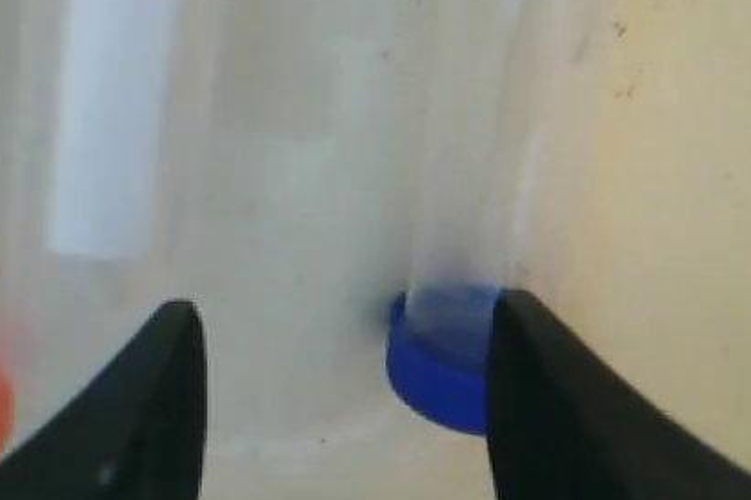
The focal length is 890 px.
Q1. Say whether the arm needs to shift left or right to align with the blue cap @ (439, 360).
A1. Right

Q2. Question for the scene: gripper goes 2 centimeters ahead in its facing direction — is the blue cap @ (439, 360) still beyond it?
A2. Yes

